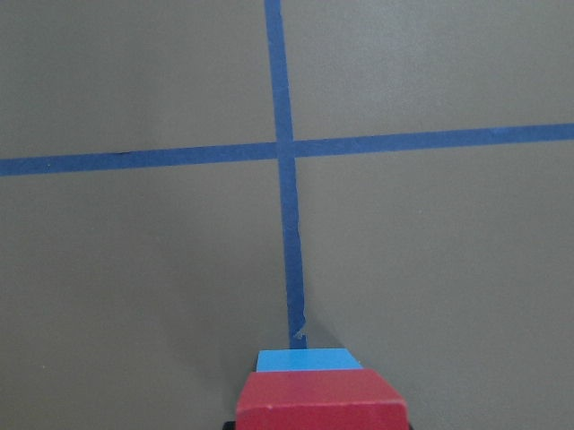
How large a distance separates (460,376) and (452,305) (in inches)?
1.54

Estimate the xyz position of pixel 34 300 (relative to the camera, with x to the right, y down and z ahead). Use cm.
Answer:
(-14.1, 4.7, 23.2)

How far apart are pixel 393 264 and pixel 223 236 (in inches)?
3.83

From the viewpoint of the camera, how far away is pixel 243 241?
236 millimetres

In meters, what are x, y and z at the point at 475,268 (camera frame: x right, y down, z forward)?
(0.107, 0.029, 0.236)

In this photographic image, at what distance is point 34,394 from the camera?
227 millimetres

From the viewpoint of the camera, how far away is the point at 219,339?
0.757ft

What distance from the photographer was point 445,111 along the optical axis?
0.245 meters

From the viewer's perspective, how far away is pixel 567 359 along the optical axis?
231 mm

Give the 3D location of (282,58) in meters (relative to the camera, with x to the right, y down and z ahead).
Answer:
(-0.003, -0.094, 0.247)

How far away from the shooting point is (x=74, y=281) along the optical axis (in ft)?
0.766

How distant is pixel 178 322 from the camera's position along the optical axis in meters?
0.232

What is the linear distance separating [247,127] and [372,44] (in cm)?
9.0

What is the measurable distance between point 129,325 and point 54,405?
59 millimetres

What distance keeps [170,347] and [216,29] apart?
0.187m

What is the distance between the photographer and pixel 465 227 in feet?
0.781

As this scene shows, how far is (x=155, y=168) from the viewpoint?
240 mm

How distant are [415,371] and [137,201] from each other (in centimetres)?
18.3
